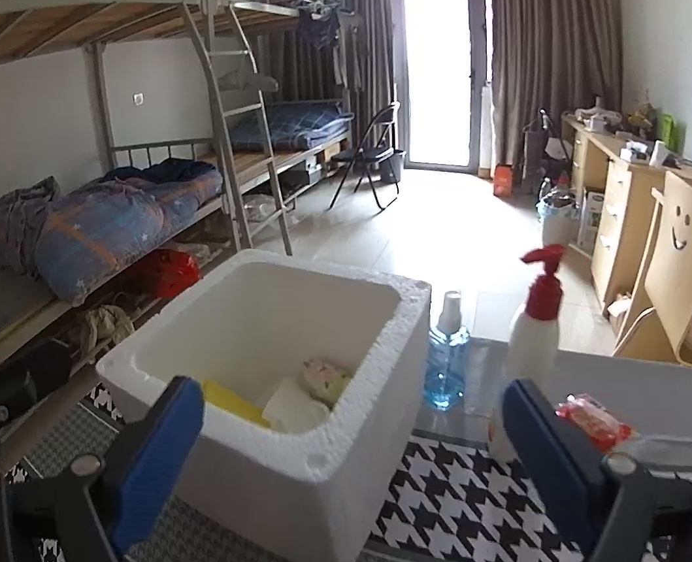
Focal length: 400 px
**Depth estimate for pixel (80, 315), please. Answer in cm. Round it.**
about 144 centimetres

**Is it pixel (410, 112) or pixel (168, 255) that's closer to the camera?**
pixel (168, 255)

**Which one is deeper in the image, pixel (532, 117) or pixel (621, 130)?**
pixel (532, 117)

**Depth check: which is nearer the camera, pixel (455, 96) or pixel (421, 508)?**
pixel (421, 508)

**I'd like to know the distance between pixel (532, 117) and pixel (410, 112). Answer in cm. Round it.**
about 116 centimetres

